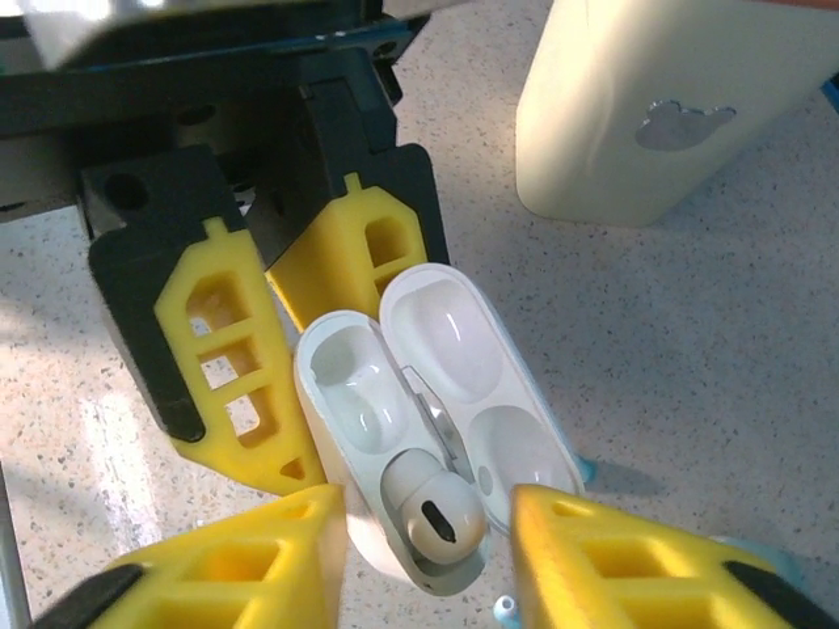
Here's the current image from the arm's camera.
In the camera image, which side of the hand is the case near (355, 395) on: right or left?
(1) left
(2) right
(1)
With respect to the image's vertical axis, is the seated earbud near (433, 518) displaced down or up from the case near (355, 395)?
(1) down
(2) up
(1)
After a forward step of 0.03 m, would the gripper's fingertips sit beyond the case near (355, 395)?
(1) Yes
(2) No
(1)
